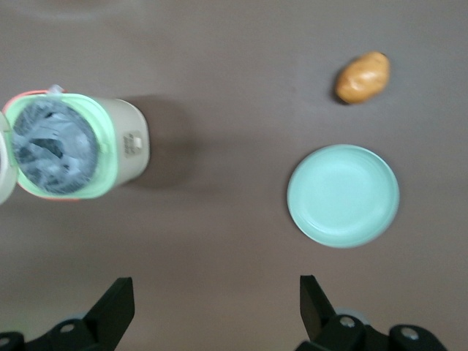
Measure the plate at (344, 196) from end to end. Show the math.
Actual span ≈ 20.0 cm
Endpoints: (305, 234), (381, 158)
Apparent span = √((381 - 305)² + (234 - 158)²) = 107 px
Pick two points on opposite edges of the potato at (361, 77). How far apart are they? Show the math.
Actual span ≈ 6.7 cm
Endpoints: (352, 61), (373, 95)
Apparent span = √((373 - 352)² + (95 - 61)²) = 40 px
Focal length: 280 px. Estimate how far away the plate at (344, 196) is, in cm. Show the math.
Distance from the camera = focal length × actual span / apparent span = 280 × 20.0 / 107 = 52.3 cm
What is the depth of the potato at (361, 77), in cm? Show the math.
Distance from the camera = focal length × actual span / apparent span = 280 × 6.7 / 40 = 46.9 cm
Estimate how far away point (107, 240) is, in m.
0.64
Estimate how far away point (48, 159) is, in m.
0.40
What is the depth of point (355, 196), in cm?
53.9
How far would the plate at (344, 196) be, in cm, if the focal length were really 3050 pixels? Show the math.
Distance from the camera = focal length × actual span / apparent span = 3050 × 20.0 / 107 = 570.1 cm
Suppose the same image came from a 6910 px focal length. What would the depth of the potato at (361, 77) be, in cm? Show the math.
Distance from the camera = focal length × actual span / apparent span = 6910 × 6.7 / 40 = 1157.4 cm
